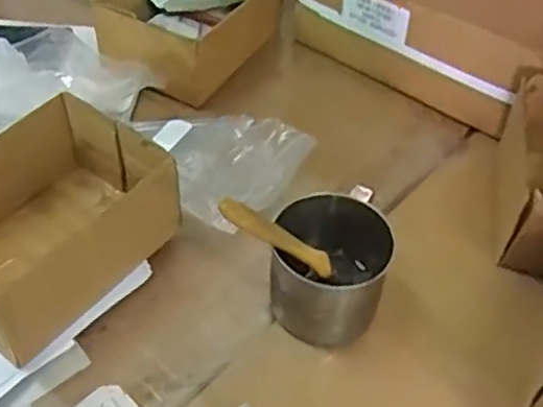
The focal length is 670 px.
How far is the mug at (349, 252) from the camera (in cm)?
53.6
